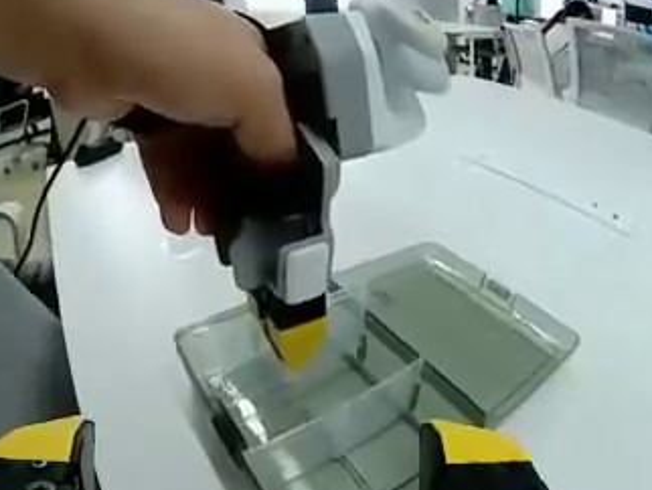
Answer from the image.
does the spot at pixel column 195, row 270 sit further than 600 mm away from the lens
A: Yes
B: No
B
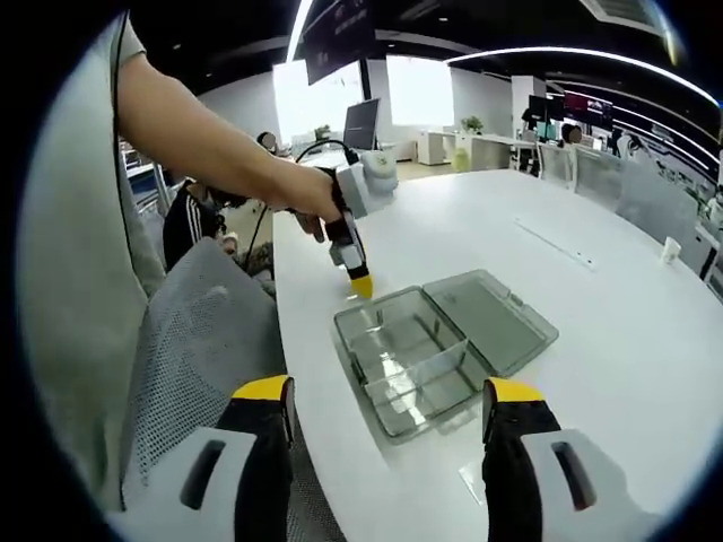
does the spot at pixel column 444, row 325 sit further than 500 mm away from the lens
A: No
B: Yes
A
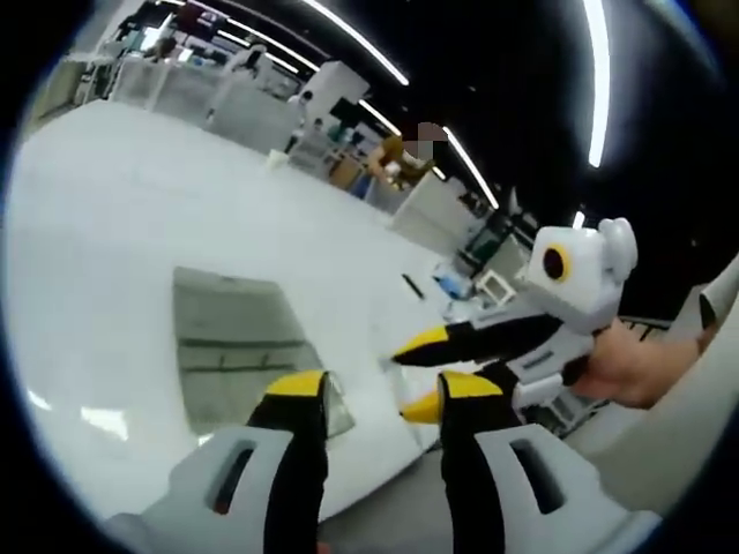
does the spot at pixel column 335, row 329 sit further than 250 mm away from the lens
A: No
B: Yes
B
